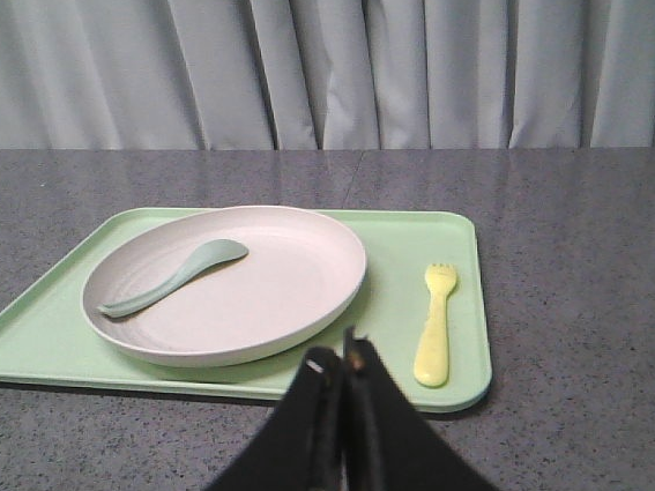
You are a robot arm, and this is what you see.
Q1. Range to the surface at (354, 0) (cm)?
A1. 70.7 cm

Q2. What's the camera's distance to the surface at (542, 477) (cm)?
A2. 30.7 cm

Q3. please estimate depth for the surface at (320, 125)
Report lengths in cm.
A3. 80.6 cm

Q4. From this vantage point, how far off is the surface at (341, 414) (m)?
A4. 0.096 m

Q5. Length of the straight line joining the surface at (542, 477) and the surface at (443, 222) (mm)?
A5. 295 mm

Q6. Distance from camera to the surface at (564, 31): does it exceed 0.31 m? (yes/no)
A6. Yes

